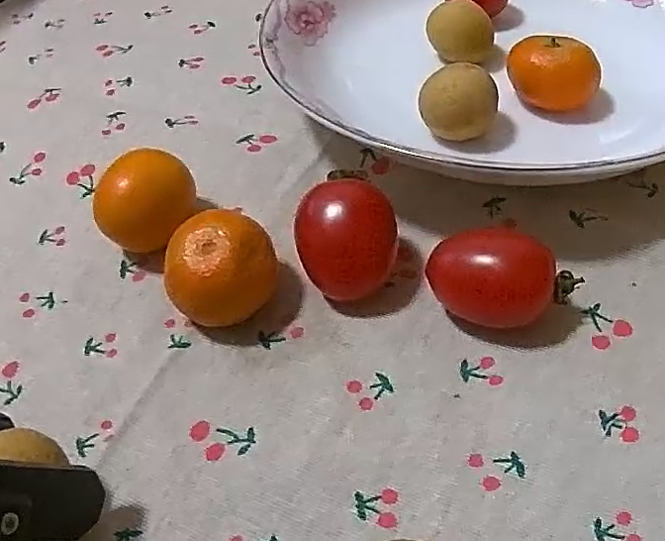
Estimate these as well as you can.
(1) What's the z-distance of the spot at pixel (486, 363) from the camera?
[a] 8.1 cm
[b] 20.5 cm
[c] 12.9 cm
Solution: b
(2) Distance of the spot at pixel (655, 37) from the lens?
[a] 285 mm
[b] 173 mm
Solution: a
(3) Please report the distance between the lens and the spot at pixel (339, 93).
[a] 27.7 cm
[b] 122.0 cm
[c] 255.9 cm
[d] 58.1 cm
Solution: a
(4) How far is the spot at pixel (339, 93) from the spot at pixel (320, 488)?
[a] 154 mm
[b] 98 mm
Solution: a
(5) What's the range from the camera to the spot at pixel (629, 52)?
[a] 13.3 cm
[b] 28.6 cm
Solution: b
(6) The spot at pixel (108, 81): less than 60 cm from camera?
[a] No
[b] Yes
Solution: b
